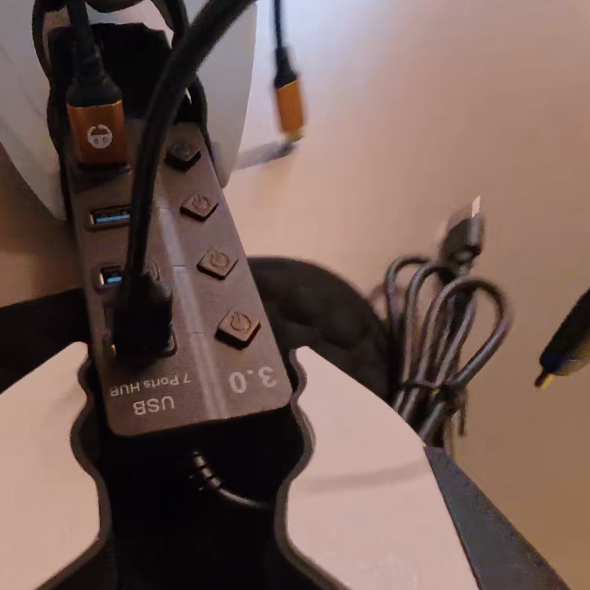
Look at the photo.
Q1. Along the camera's depth axis, how much farther is point <99, 76> than point <168, 413>?
A1. 2.7 centimetres.

Q2. How far is point <185, 567> from me, looking through this camera?
A2. 11.8 centimetres.

Q3. Pick the farther one: point <359, 326> or point <386, 522>.
A3. Point <359, 326>.

Q4. Point <393, 555> — depth?
A4. 7.0 centimetres.

Q5. Could you estimate how far point <145, 573> is from the camera?
A5. 11.4 centimetres.

Q6. Distance from point <99, 76> to point <386, 522>?
A6. 12.6 centimetres.

